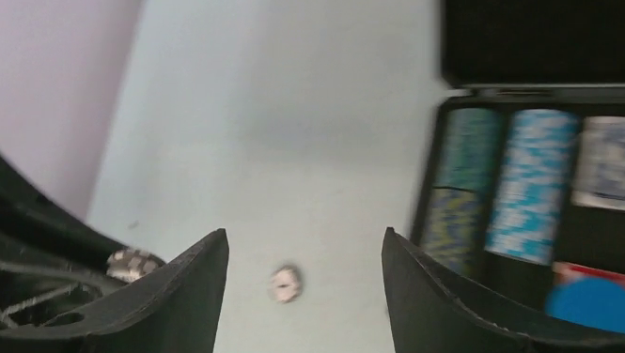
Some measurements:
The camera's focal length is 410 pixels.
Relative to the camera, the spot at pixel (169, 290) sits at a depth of 3.5 in.
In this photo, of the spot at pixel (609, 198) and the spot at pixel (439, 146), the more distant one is the spot at pixel (439, 146).
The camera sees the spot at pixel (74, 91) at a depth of 32.2 in.
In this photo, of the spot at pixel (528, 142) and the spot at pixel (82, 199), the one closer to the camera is the spot at pixel (528, 142).
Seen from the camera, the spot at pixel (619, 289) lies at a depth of 9.9 in.
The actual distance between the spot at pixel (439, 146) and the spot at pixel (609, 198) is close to 5.1 in.
